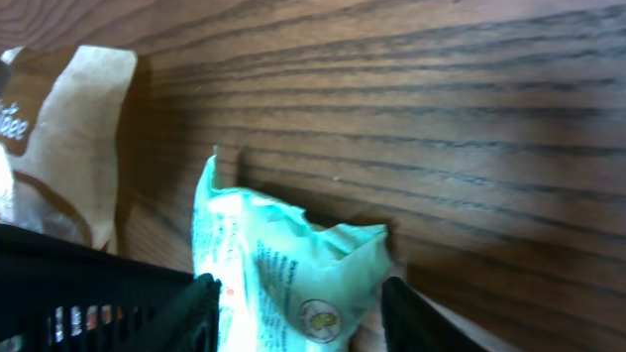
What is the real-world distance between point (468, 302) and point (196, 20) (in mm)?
153

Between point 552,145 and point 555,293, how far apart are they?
38 mm

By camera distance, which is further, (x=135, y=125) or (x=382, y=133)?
(x=135, y=125)

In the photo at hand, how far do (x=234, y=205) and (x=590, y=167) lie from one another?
9.8 centimetres

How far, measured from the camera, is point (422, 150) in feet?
0.315

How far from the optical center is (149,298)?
12.0 cm

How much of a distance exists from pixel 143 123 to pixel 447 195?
159 millimetres

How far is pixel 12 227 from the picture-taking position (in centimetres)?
11.5

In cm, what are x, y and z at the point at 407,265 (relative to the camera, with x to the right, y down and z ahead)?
(3.0, 2.8, 10.2)

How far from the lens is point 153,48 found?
0.163m

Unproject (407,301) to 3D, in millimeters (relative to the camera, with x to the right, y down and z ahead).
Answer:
(23, 30, 78)

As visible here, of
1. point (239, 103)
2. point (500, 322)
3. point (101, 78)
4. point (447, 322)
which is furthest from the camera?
point (101, 78)

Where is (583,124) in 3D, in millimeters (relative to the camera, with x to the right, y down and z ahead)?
(64, -12, 75)

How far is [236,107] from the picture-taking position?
0.135m

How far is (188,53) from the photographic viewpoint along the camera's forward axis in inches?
5.85

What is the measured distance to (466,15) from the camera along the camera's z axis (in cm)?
8.6

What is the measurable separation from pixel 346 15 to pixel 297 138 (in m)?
0.045

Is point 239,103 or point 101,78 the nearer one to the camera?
point 239,103

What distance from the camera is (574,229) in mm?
78

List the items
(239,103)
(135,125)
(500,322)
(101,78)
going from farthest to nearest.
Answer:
1. (135,125)
2. (101,78)
3. (239,103)
4. (500,322)

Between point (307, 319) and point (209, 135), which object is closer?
point (307, 319)

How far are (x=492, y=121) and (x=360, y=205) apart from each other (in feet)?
0.153

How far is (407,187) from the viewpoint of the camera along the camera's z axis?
10.0 cm
